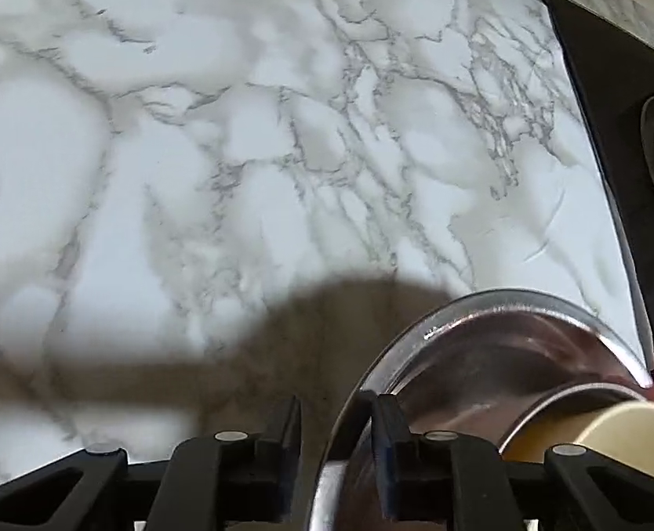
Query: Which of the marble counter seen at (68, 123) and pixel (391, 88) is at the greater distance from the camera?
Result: That's pixel (391, 88).
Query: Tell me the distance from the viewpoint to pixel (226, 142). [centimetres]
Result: Approximately 25.1 centimetres.
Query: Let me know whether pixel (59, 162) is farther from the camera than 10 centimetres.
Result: Yep
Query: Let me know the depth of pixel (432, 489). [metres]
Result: Roughly 0.100 metres from the viewpoint.
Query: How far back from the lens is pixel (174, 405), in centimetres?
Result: 20.1 centimetres, roughly.
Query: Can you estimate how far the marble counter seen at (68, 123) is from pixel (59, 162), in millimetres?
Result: Around 19 millimetres.
